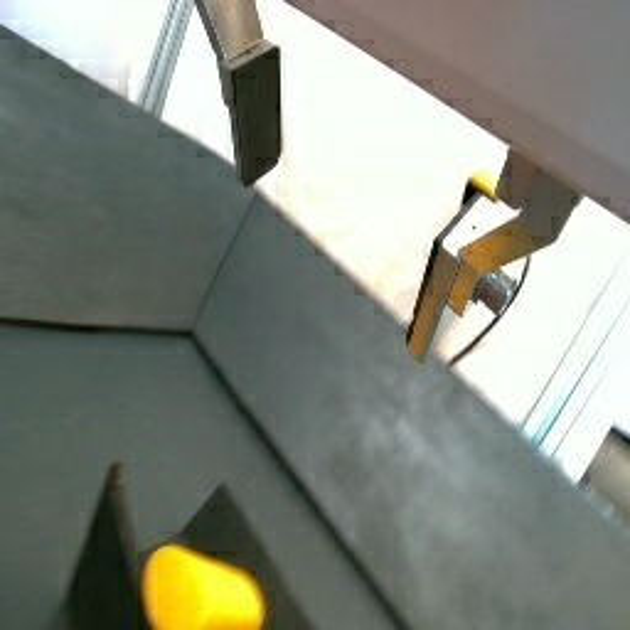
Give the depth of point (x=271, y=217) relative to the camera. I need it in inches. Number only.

23.3

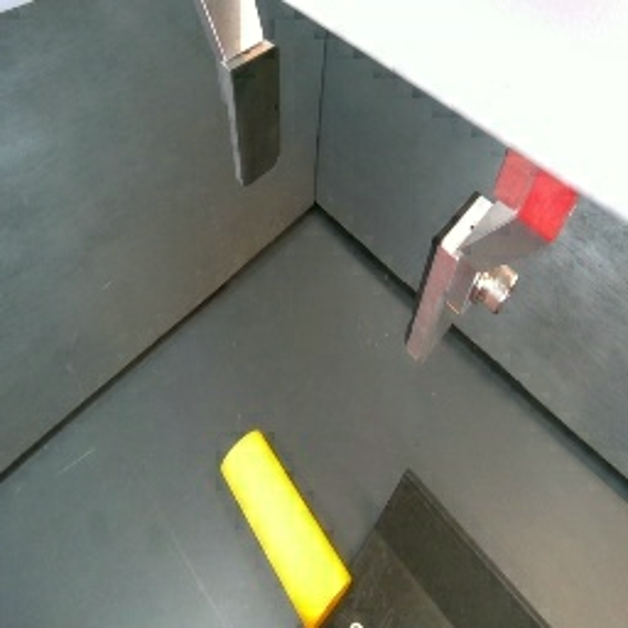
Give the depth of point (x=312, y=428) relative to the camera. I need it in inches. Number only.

11.9

